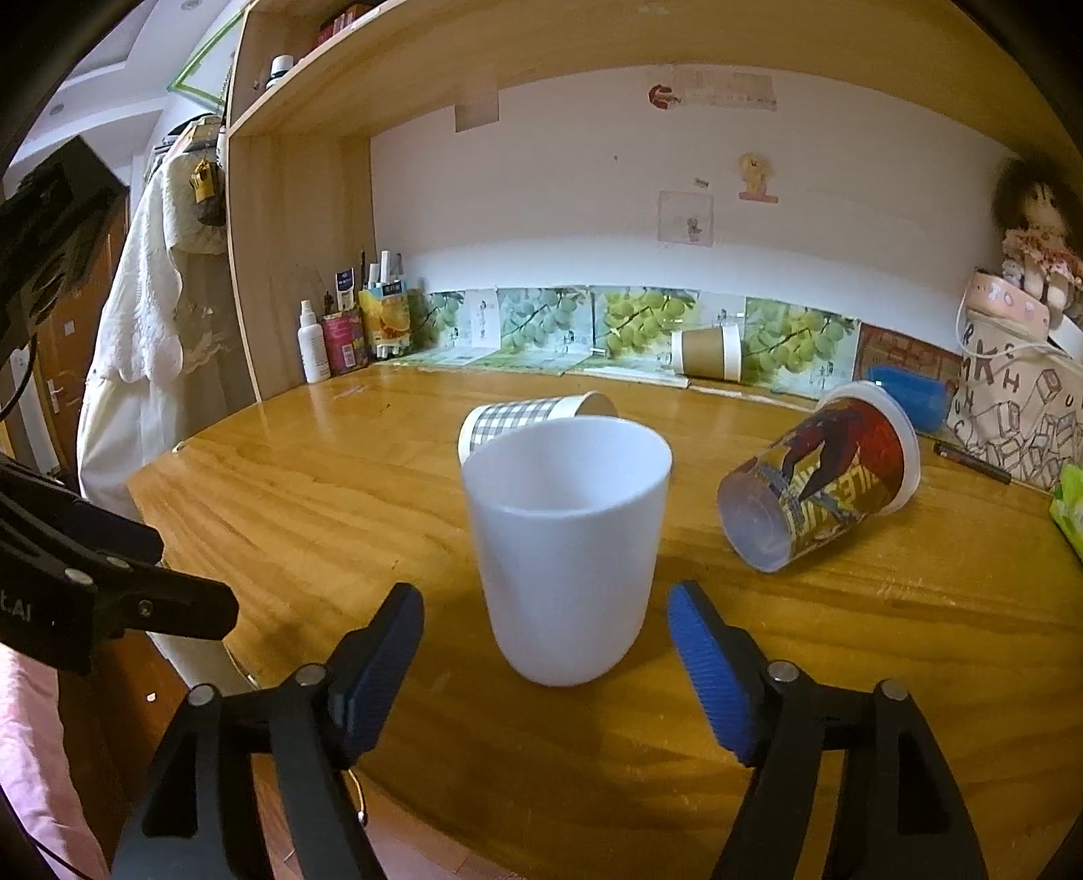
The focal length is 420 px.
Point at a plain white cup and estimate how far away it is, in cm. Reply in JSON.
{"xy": [532, 480], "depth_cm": 14.5}
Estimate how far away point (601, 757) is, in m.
0.121
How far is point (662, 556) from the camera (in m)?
0.213
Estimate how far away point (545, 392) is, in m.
0.446
